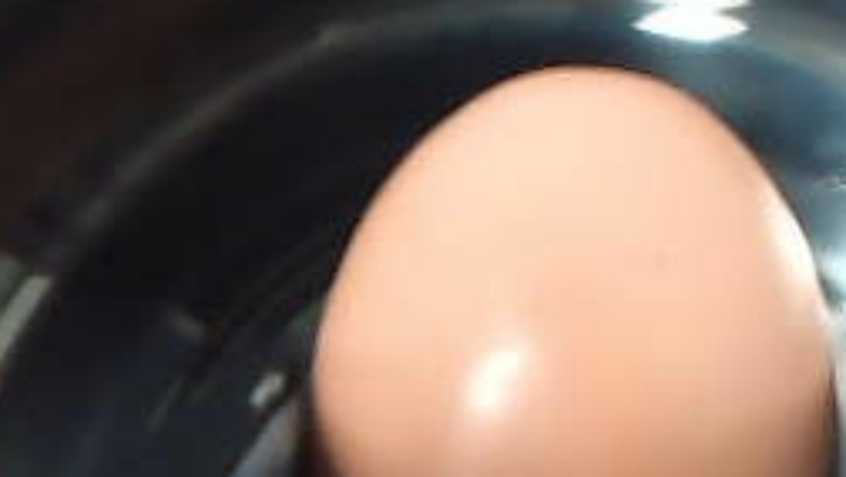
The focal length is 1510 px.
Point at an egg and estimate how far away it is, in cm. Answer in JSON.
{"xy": [569, 451], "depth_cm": 10.0}
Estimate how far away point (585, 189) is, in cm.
11.3
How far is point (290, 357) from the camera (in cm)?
12.1
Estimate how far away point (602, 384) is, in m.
0.102
